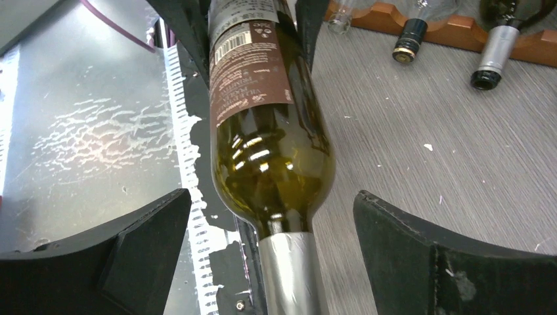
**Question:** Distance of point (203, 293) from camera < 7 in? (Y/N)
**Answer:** N

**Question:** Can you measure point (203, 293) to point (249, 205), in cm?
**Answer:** 26.2 cm

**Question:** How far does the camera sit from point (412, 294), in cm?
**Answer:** 8.6 cm

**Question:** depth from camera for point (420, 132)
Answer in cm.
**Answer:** 34.9 cm

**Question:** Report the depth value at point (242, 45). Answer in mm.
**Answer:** 179 mm

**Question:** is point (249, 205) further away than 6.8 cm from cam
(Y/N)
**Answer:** Y

